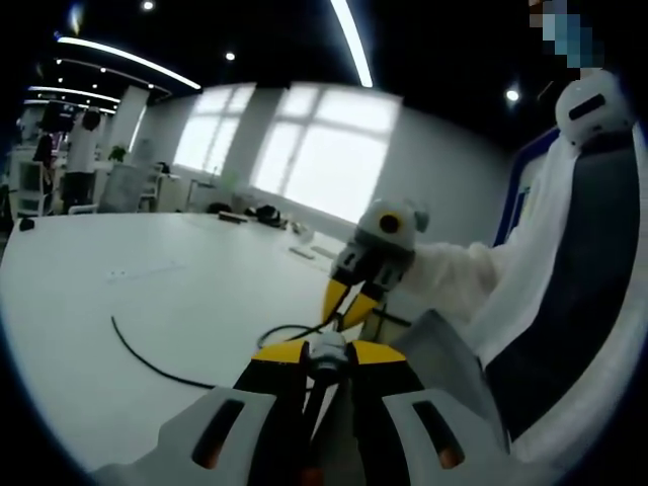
Input: Pixel 211,159 is how far from the camera?
(A) 1.56 m
(B) 2.96 m
(C) 0.82 m
Output: (B) 2.96 m
Input: How far does the camera sit from pixel 431,373?
(A) 0.24 m
(B) 0.39 m
Output: (A) 0.24 m
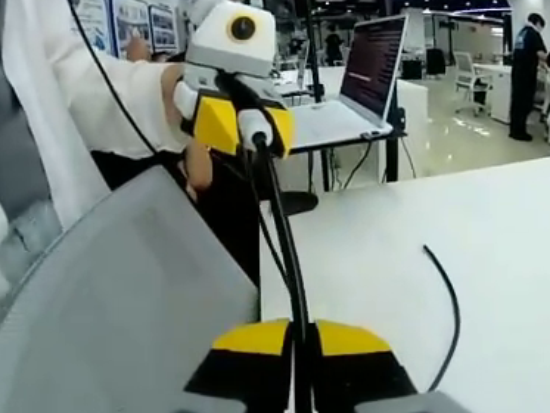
Input: Pixel 238,90 is how far from the camera?
(A) 0.12 m
(B) 0.47 m
(C) 0.24 m
Output: (C) 0.24 m
Input: How far does the camera sit from pixel 140,267?
(A) 0.62 m
(B) 0.06 m
(C) 0.29 m
(D) 0.14 m
Output: (C) 0.29 m
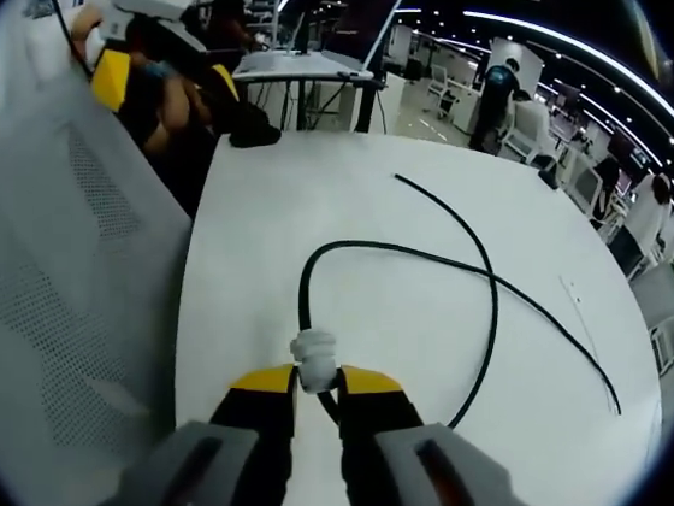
Input: Pixel 295,151 is how far from the camera?
(A) 0.44 m
(B) 0.94 m
Output: (A) 0.44 m
Input: How far does the camera sit from pixel 503,270?
(A) 0.31 m
(B) 0.18 m
Output: (A) 0.31 m
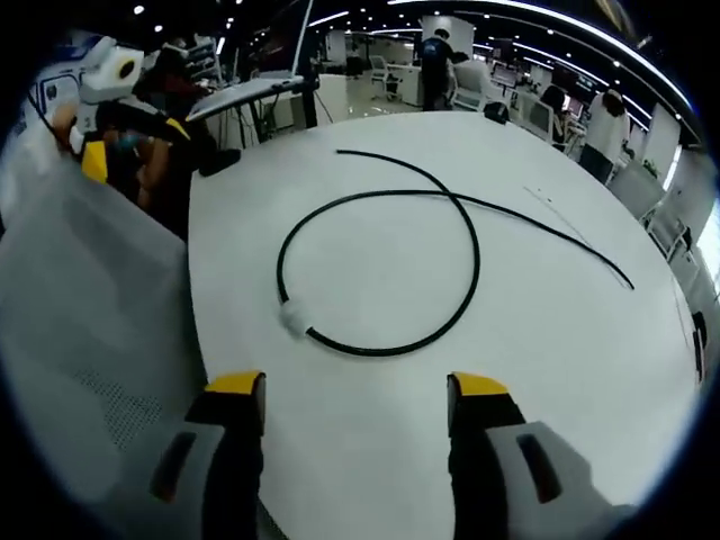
Input: Pixel 390,241 is how far from the camera?
(A) 0.16 m
(B) 0.27 m
Output: (B) 0.27 m
Input: How far does the camera sit from the gland @ 293,316?
(A) 0.19 m
(B) 0.83 m
(C) 0.40 m
(D) 0.09 m
Output: (A) 0.19 m
